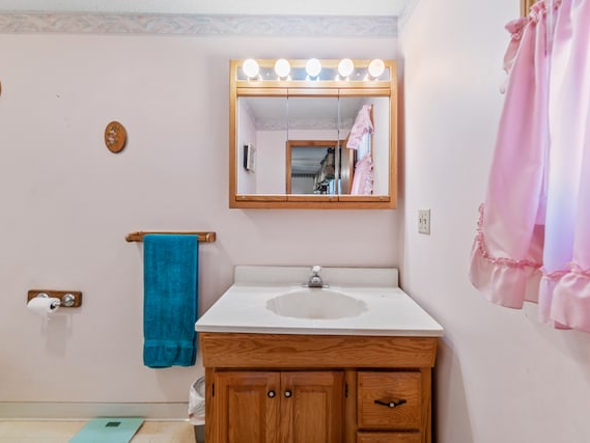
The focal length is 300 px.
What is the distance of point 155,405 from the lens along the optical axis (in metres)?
1.70

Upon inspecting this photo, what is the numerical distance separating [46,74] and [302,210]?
159 cm

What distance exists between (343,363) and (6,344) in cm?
190

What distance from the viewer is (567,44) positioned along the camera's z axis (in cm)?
50

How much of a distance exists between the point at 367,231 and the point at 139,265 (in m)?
1.29

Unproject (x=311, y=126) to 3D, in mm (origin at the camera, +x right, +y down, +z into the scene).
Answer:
(90, -506, 1597)

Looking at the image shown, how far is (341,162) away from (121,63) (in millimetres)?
1320

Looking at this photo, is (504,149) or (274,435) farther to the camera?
(274,435)

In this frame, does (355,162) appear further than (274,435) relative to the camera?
Yes

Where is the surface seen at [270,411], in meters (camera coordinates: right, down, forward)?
(-0.09, 0.69, 1.10)

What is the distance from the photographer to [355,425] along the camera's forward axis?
1.09 meters

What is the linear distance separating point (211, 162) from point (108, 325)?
1.07m

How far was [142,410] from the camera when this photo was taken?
5.58ft

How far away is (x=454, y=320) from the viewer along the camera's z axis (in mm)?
1021

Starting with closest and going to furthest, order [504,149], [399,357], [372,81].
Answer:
[504,149] < [399,357] < [372,81]

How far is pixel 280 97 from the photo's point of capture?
158cm

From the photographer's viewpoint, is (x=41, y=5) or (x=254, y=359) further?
(x=41, y=5)

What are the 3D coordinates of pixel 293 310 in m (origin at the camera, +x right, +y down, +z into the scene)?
(0.00, 0.45, 1.52)

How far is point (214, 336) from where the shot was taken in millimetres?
1110

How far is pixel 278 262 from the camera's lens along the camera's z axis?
1.70 metres

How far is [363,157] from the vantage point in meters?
1.59

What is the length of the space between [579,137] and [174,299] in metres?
1.65

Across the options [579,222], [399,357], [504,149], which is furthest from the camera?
[399,357]
